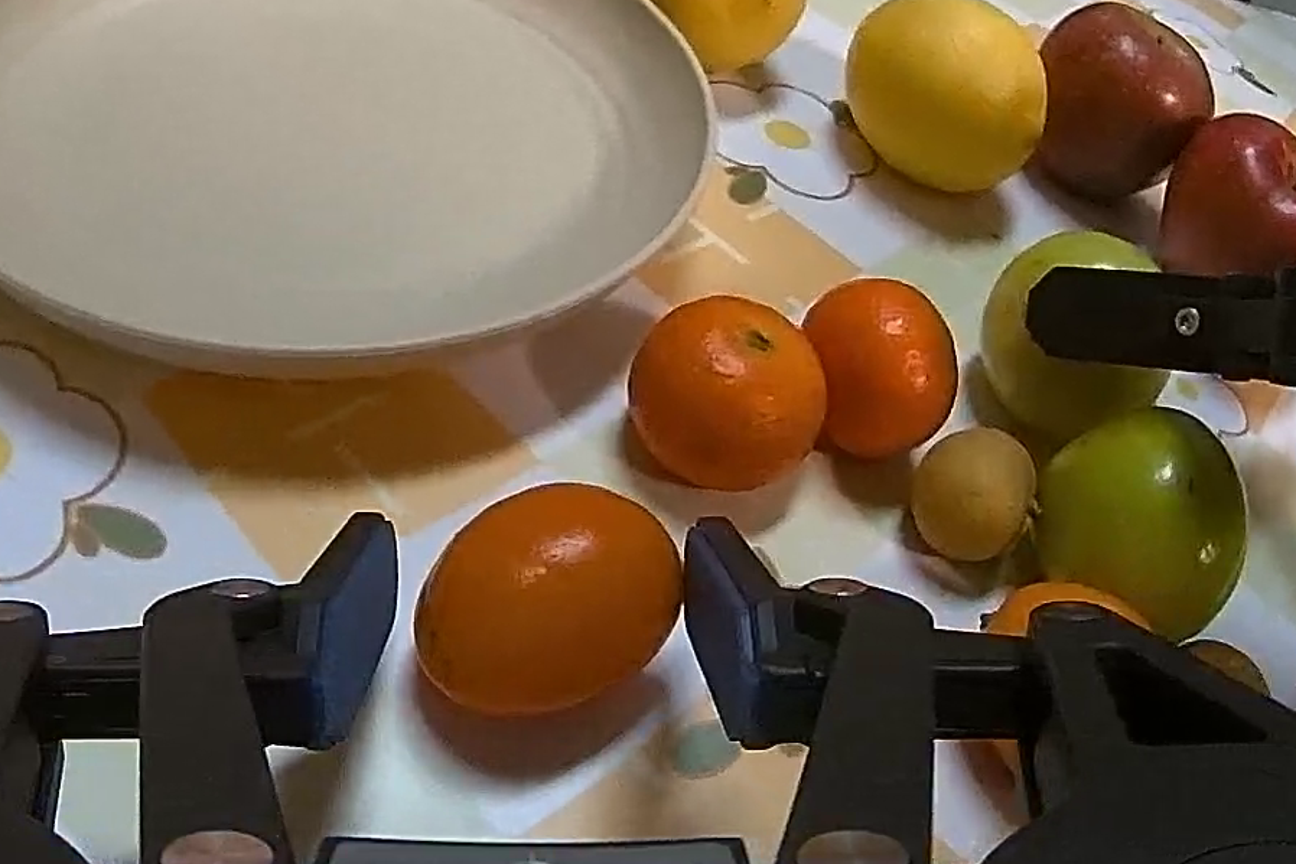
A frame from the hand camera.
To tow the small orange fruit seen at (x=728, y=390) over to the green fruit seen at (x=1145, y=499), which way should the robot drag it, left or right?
right
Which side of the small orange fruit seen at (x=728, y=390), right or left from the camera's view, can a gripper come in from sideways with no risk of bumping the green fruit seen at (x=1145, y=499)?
left
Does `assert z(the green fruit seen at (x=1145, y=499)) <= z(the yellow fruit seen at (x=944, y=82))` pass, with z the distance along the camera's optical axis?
yes
